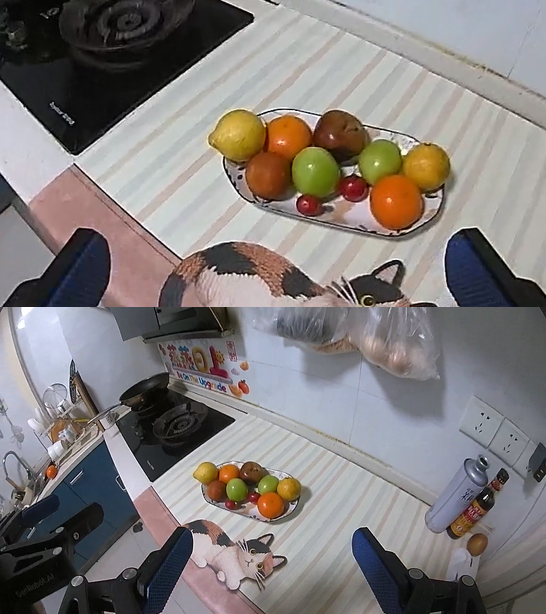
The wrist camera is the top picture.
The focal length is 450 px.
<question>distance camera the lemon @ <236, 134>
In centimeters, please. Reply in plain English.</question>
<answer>The distance from the camera to the lemon @ <236, 134> is 52 centimeters.</answer>
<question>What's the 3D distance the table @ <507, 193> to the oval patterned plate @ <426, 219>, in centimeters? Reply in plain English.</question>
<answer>The estimated distance from the oval patterned plate @ <426, 219> to the table @ <507, 193> is 15 centimeters.</answer>
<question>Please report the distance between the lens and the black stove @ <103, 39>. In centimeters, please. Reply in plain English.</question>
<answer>The camera sees the black stove @ <103, 39> at a depth of 73 centimeters.</answer>
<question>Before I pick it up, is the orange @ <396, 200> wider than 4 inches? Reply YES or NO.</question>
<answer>NO.</answer>
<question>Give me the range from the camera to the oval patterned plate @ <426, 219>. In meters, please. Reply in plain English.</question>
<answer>Seen from the camera, the oval patterned plate @ <426, 219> lies at a depth of 0.49 meters.</answer>
